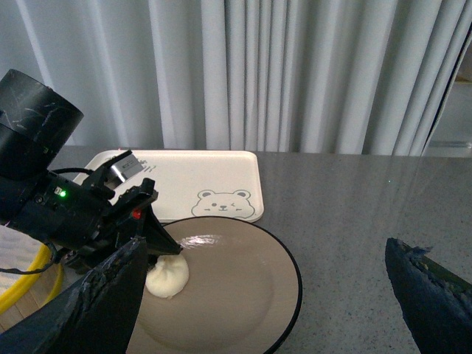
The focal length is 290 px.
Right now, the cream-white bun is 266 millimetres from the gripper tips.
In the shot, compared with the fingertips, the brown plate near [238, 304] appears lower.
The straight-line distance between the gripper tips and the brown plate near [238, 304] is 268 millimetres.
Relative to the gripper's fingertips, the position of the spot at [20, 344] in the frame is lower.
